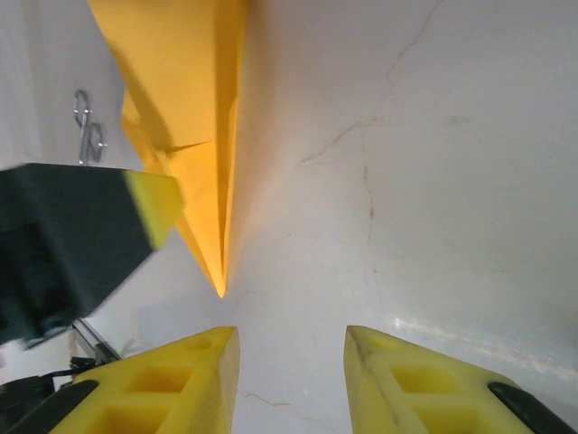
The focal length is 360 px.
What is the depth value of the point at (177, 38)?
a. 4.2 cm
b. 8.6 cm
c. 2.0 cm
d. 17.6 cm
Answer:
d. 17.6 cm
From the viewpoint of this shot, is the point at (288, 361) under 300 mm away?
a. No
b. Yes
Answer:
b. Yes
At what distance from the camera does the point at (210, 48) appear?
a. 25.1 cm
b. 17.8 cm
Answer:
b. 17.8 cm
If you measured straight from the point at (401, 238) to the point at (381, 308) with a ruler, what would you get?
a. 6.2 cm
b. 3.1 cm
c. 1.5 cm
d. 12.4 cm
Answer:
b. 3.1 cm
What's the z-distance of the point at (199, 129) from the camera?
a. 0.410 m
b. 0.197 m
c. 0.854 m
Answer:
b. 0.197 m
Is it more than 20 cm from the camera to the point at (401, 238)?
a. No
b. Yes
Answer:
a. No
